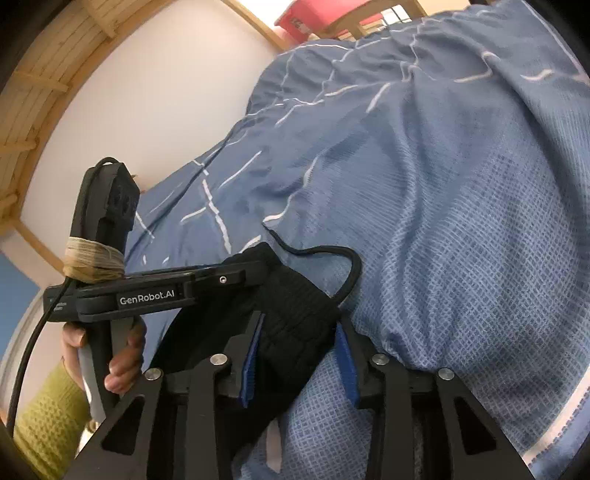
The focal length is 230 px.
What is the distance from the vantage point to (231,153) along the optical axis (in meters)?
0.571

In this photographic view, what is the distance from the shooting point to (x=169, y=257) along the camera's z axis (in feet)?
1.409

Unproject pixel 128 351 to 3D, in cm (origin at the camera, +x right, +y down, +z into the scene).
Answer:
(-12.8, 7.3, 12.3)

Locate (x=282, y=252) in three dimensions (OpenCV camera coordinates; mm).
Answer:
(-13, -2, 192)

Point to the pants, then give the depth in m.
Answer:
(295,307), 0.123 m

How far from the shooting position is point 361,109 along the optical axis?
232 mm

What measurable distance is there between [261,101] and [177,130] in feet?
1.578

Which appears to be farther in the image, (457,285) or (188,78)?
(188,78)

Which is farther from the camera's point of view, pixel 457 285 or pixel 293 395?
pixel 293 395

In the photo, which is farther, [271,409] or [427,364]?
[271,409]

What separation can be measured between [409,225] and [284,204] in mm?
165

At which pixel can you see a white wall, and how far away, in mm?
(166, 93), 802 mm

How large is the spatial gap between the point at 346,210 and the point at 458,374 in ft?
0.405

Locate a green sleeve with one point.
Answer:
(55, 417)

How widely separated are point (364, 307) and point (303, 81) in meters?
0.728

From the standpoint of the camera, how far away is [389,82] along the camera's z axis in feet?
0.701

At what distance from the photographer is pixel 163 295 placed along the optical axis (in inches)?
4.21

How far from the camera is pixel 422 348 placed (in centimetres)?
6.7

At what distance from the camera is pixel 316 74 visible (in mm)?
511

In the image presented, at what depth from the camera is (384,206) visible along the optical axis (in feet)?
0.399
